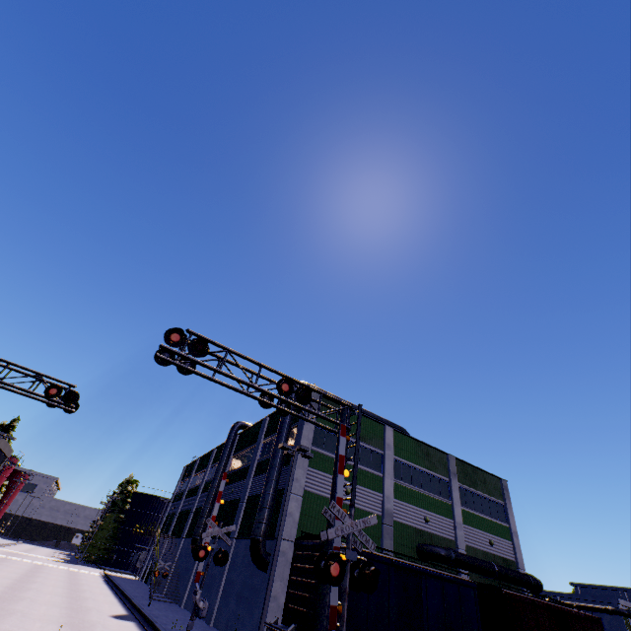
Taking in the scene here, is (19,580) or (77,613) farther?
(19,580)

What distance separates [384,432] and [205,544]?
1605 cm

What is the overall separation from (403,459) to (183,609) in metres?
21.9

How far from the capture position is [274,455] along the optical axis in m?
22.4

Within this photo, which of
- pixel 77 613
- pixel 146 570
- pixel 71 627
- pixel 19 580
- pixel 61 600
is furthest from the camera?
pixel 146 570

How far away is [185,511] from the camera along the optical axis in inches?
1594

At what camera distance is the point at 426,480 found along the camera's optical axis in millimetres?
27844

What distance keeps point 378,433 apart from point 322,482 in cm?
715

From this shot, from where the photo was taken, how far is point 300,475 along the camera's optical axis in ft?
70.6

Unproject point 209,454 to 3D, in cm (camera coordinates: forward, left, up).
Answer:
(4406, 1480, -1935)

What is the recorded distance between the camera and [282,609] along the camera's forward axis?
17.3 meters

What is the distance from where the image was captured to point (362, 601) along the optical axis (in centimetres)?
1505

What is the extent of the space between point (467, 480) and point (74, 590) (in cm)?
3542

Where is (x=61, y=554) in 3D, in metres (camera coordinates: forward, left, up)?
(67.50, 54.32, -51.15)

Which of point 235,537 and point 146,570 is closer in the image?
point 235,537

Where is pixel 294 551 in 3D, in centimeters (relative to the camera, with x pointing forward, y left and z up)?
(1712, 115, -1282)

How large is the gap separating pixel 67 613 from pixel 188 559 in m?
15.8

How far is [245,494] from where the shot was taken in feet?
87.4

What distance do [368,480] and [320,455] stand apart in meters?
4.59

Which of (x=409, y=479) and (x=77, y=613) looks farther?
(x=409, y=479)

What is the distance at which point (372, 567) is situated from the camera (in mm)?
8984

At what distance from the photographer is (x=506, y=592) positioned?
782 inches

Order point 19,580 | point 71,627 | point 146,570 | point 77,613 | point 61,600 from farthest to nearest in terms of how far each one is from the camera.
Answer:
point 146,570, point 19,580, point 61,600, point 77,613, point 71,627
